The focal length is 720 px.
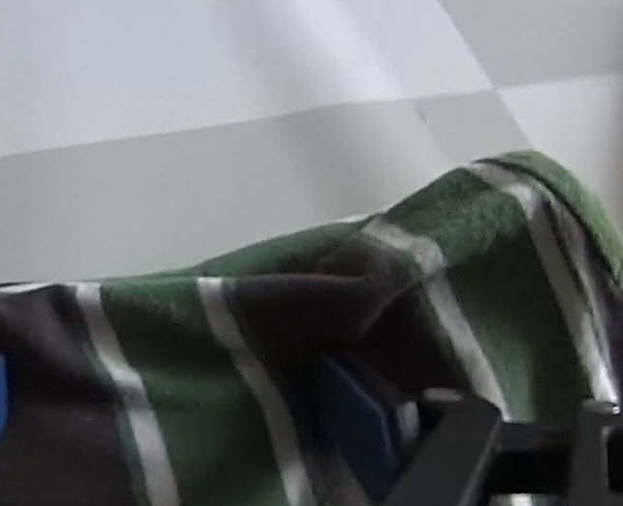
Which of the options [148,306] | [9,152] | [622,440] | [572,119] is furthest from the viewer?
[572,119]

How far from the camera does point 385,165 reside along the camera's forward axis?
21.7 centimetres

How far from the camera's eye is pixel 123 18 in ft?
0.79

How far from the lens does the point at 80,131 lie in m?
0.21

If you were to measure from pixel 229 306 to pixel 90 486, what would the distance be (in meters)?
0.05

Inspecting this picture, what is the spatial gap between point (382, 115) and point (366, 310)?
0.320 ft

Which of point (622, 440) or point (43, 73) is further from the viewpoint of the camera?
point (43, 73)

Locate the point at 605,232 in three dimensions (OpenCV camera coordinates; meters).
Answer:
(0.068, -0.004, 0.156)

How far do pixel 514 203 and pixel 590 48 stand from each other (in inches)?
5.83

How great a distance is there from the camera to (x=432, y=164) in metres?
0.22

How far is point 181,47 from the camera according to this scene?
236mm

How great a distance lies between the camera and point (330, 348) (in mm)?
151

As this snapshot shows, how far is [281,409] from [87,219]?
0.08 m

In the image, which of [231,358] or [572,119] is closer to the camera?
[231,358]

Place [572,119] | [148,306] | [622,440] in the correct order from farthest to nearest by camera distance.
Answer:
[572,119], [148,306], [622,440]

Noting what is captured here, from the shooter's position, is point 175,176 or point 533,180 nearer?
point 533,180

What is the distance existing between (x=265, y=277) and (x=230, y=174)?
63mm

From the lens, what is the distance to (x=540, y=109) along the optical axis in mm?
241

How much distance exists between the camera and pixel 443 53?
251 mm

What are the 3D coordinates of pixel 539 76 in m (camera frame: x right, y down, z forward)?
(0.086, -0.063, 0.251)

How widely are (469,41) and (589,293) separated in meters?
0.14

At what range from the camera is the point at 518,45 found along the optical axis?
260mm

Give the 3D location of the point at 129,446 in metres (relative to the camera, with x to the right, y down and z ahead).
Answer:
(-0.037, 0.041, 0.144)
